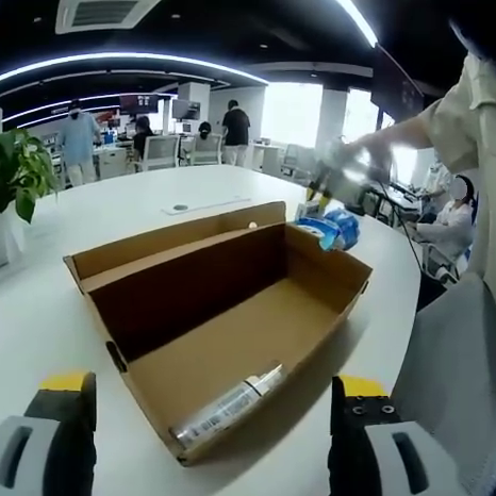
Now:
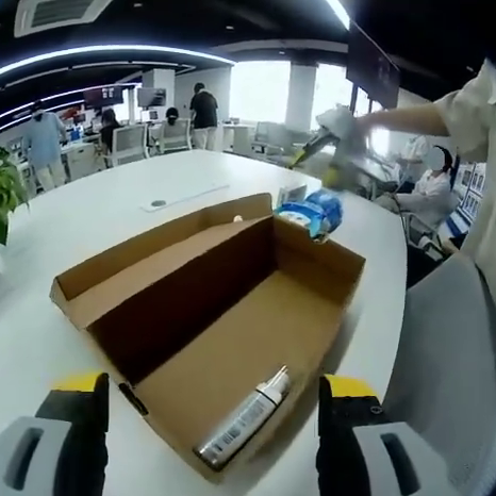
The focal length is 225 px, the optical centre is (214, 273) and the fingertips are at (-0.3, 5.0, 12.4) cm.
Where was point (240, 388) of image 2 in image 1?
[231, 379]
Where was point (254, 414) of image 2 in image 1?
[240, 405]
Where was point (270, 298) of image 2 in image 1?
[275, 301]
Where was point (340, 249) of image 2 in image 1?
[347, 258]
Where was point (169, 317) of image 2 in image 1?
[172, 303]
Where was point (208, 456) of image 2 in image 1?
[183, 440]
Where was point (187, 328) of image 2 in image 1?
[189, 318]
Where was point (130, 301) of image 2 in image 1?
[134, 277]
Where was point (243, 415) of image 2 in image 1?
[229, 406]
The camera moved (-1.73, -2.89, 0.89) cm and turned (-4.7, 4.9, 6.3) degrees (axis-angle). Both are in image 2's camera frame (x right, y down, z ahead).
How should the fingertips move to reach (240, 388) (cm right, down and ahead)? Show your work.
Match in image 1: (231, 379)
Lens distortion: too large to triangulate
Estimated depth ~ 21.0 cm
Right of the camera ~ 2.7 cm
Down from the camera ~ 12.0 cm
From the fingertips = (right, down, depth) - fingertips = (2.7, 12.0, 21.0) - (-0.3, 5.0, 12.4) = (3.0, 7.0, 8.6) cm
Between the fingers? no
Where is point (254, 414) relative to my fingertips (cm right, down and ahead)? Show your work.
Match in image 1: (240, 405)
Lens distortion: too large to triangulate
Estimated depth ~ 16.5 cm
Right of the camera ~ 3.5 cm
Down from the camera ~ 12.3 cm
From the fingertips = (right, down, depth) - fingertips = (3.5, 12.3, 16.5) - (-0.3, 5.0, 12.4) = (3.8, 7.3, 4.1) cm
Between the fingers? no
